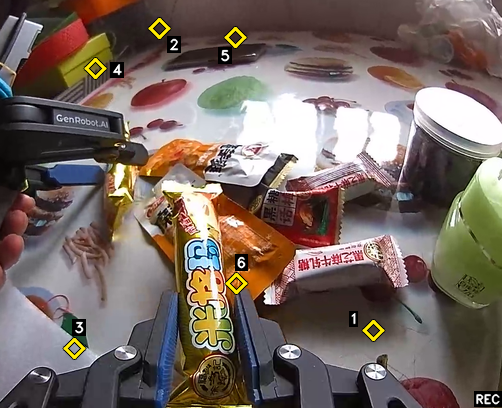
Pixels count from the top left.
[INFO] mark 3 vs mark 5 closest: mark 3
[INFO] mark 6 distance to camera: 13.9 cm
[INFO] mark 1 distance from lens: 12.5 cm
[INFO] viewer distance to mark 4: 47.3 cm
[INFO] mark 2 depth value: 59.1 cm
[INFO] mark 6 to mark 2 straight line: 69.4 cm
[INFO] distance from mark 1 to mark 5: 58.1 cm
